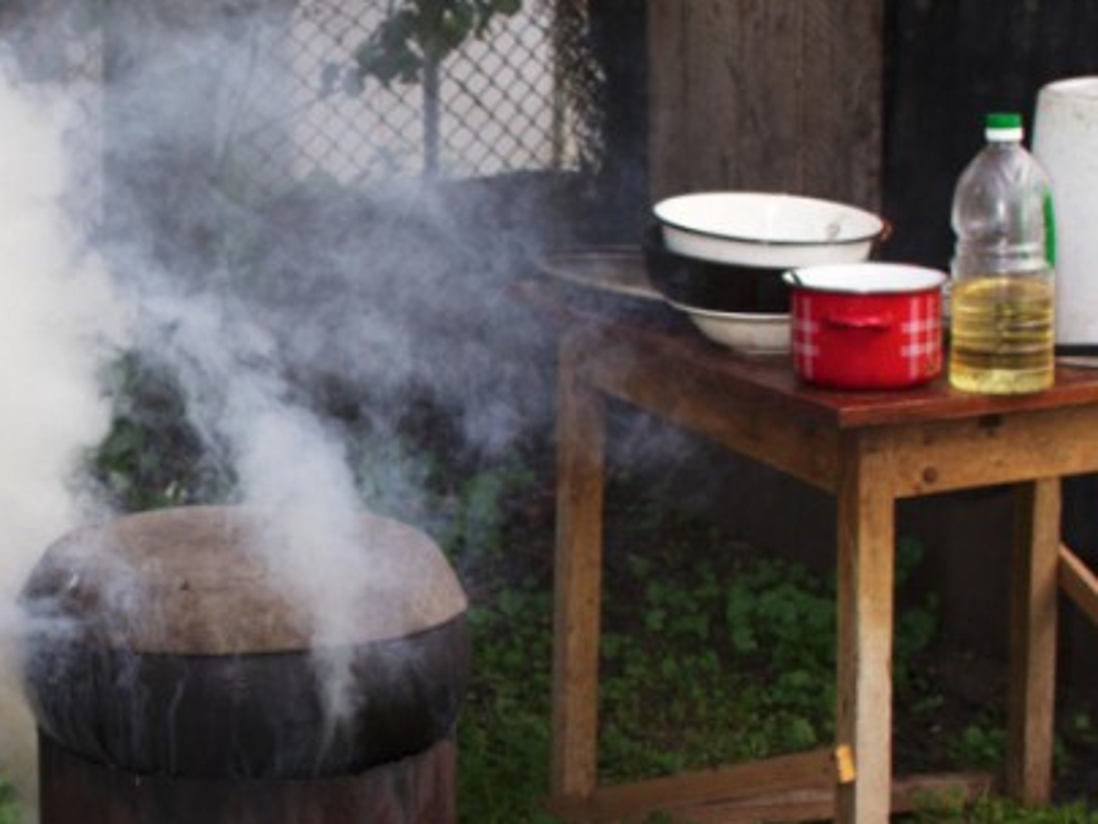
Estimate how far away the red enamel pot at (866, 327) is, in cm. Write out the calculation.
Edges: (791, 326), (944, 326)
Real span: about 27.5 cm
Span in the image = 944 - 791 = 153 px
Focal length: about 2430 px
Depth = focal length * real span / span in the image = 2430 * 27.5 / 153 = 436.8 cm
